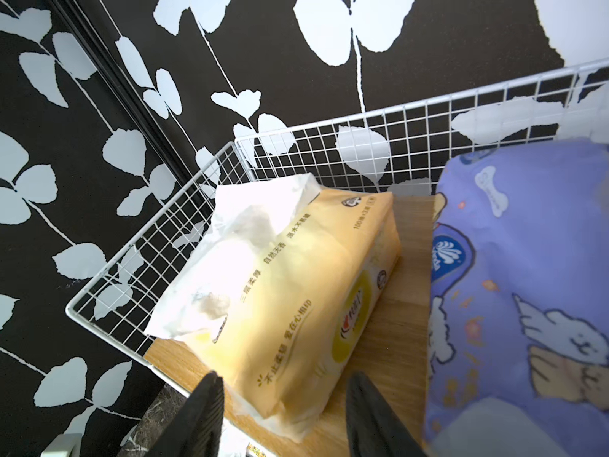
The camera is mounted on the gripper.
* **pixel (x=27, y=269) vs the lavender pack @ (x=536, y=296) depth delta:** 34.4 cm
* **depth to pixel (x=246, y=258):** 13.8 cm
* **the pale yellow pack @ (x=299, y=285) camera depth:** 11.8 cm
